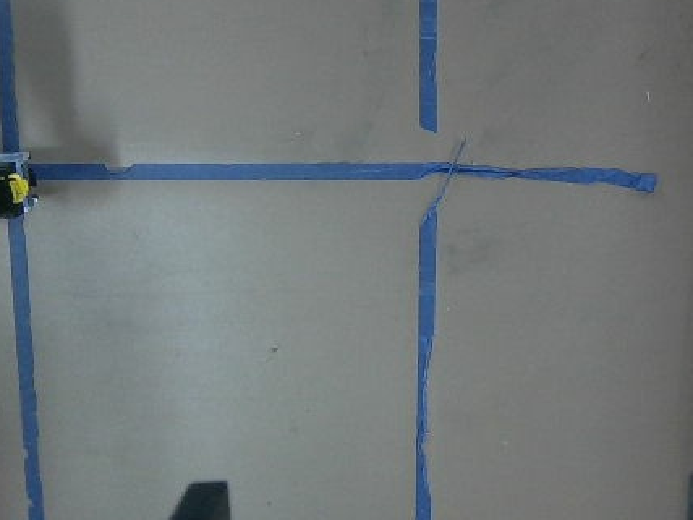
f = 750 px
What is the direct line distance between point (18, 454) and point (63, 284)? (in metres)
Roughly 0.11 metres in a straight line.

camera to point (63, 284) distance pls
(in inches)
Approximately 18 inches.

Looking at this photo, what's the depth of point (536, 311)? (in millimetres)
447 millimetres.

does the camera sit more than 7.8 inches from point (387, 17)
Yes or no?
Yes

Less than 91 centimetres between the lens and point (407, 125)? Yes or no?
Yes

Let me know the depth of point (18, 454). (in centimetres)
Close to 48 centimetres.

